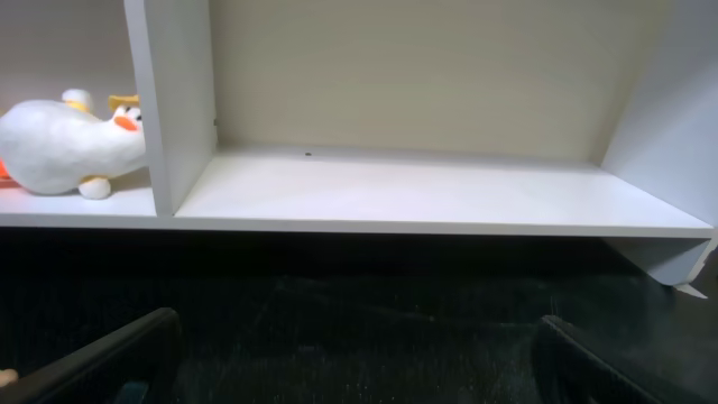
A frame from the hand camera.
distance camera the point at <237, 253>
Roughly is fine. Maybe 17in.
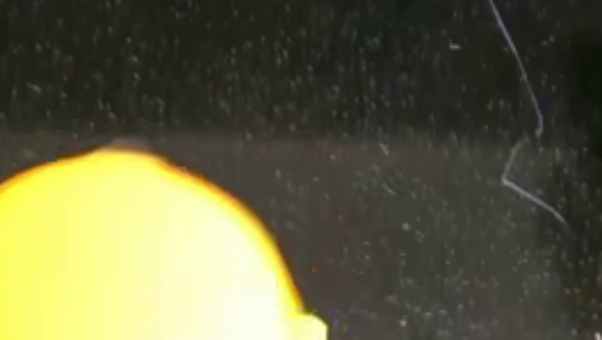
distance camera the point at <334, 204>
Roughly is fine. Maybe 10in.
